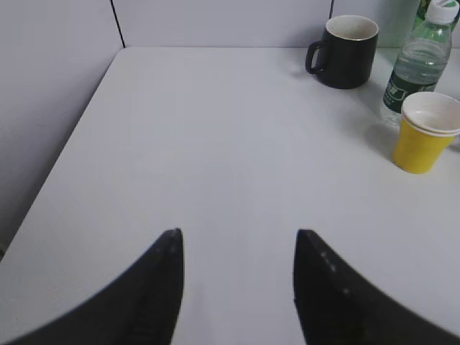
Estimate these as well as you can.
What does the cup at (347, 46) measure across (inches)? 4.0 in
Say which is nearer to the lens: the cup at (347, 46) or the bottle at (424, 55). the bottle
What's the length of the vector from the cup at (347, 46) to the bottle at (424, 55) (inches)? 4.6 in
